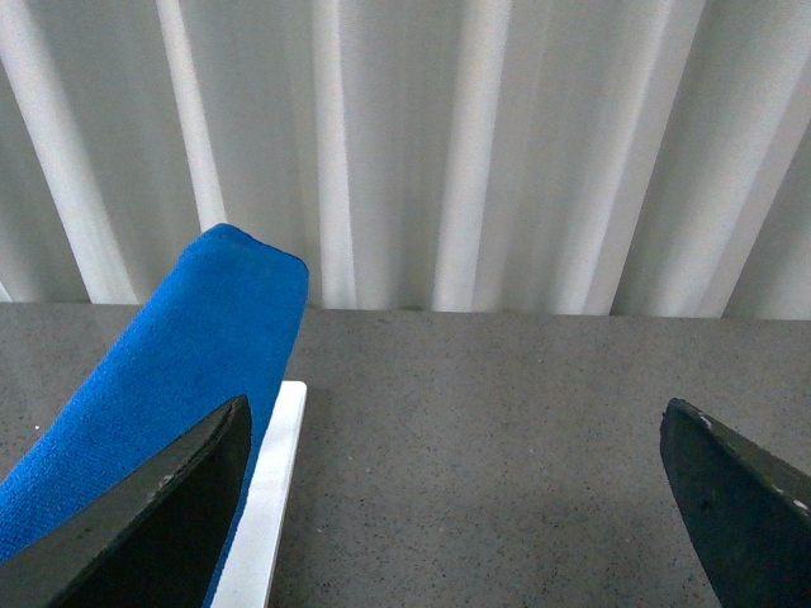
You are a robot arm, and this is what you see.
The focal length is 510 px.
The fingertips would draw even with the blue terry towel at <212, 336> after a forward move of 7.8 in.
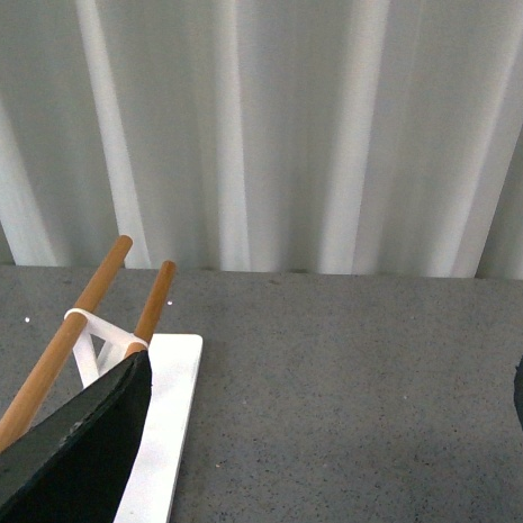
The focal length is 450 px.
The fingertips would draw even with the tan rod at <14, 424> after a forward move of 3.8 in.
